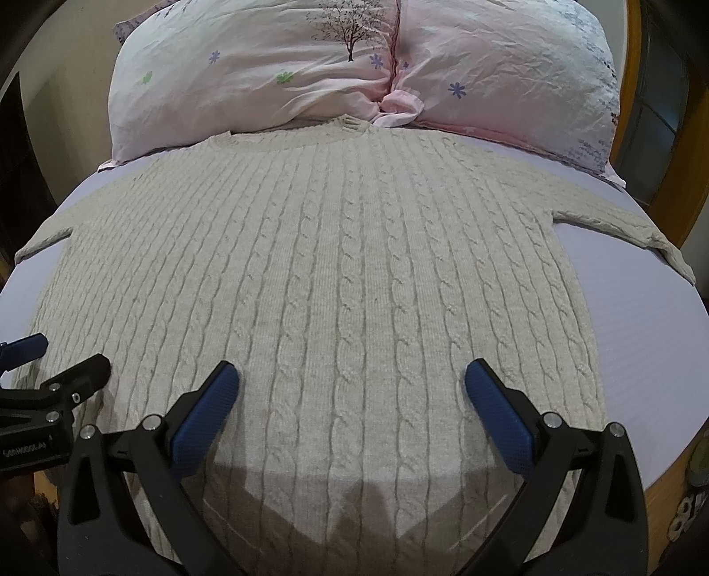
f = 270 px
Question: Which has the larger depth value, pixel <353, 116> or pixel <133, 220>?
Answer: pixel <353, 116>

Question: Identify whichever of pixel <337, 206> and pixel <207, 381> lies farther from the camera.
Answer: pixel <337, 206>

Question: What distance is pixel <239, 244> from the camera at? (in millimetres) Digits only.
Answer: 181

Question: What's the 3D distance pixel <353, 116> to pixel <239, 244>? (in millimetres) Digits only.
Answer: 233

